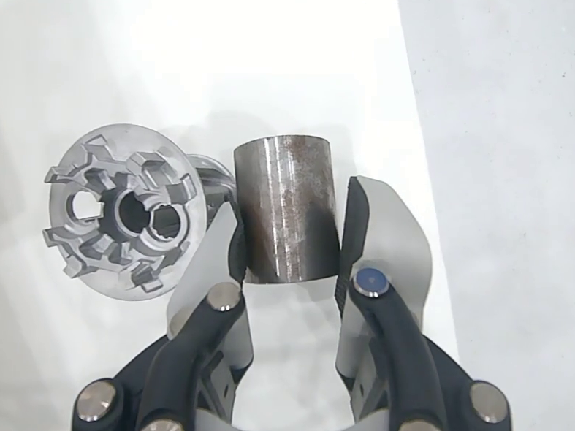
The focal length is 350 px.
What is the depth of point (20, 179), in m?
0.18
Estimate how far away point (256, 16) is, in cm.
15.5
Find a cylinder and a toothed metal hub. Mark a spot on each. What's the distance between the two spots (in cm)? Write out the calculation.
Cylinder: at (284, 177), depth ≈ 10.6 cm
Toothed metal hub: at (128, 218), depth ≈ 11.9 cm
Offset across the image ≈ 5.4 cm
Depth offset = 11.9 - 10.6 = 1.3 cm
Total distance = √(offset across the image² + depth offset²) = √(5.4² + 1.3²) = 5.6 cm
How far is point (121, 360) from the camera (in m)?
0.18
